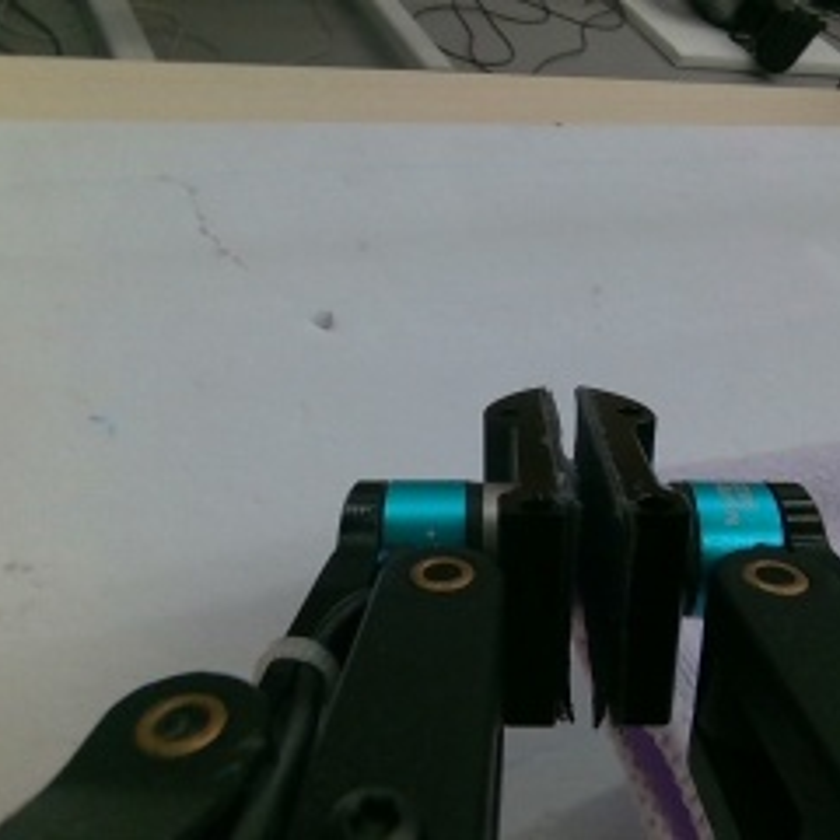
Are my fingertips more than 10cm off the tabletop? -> nope
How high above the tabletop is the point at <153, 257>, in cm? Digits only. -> 0.0
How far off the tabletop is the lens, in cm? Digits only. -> 13.7
